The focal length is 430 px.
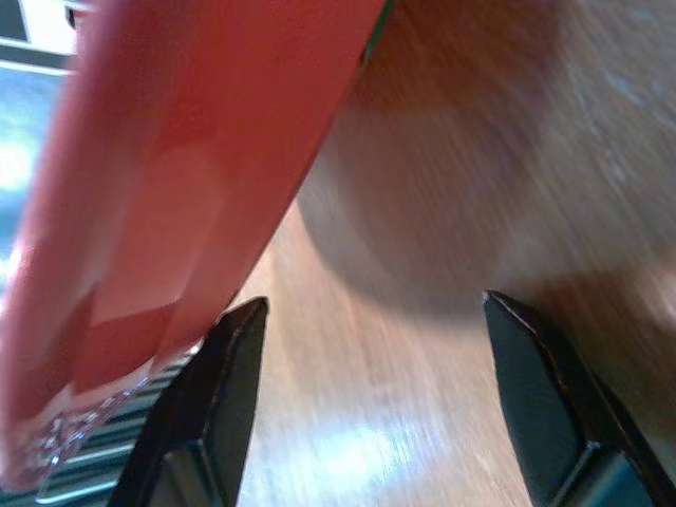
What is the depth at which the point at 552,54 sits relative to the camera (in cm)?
8.2

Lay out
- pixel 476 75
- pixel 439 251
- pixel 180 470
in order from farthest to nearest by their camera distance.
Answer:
pixel 439 251, pixel 476 75, pixel 180 470

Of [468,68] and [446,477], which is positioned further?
[446,477]

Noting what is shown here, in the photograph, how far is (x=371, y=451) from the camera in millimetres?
149

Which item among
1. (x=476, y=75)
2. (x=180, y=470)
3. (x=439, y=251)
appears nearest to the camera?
(x=180, y=470)

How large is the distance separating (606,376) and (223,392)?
69mm

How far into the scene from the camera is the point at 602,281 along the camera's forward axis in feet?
0.27

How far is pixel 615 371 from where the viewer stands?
0.255 ft

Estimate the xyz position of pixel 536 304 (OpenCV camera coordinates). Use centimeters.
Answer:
(4.2, 1.1, 9.2)

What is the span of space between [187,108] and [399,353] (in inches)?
4.07

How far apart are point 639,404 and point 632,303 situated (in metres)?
0.02

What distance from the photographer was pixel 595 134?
0.08 metres

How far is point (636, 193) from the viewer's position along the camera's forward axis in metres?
0.07

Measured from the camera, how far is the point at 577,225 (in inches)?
3.27

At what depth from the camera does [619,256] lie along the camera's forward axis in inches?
3.09

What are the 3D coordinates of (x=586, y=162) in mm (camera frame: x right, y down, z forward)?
(46, -17, 79)

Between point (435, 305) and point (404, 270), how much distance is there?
0.02 metres

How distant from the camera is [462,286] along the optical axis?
0.355ft

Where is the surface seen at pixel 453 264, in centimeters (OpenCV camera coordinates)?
(2.9, 0.3, 11.0)

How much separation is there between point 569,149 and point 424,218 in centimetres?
4.2

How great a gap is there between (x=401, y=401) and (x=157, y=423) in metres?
0.09

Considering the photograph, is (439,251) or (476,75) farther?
(439,251)

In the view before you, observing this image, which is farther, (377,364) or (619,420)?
(377,364)
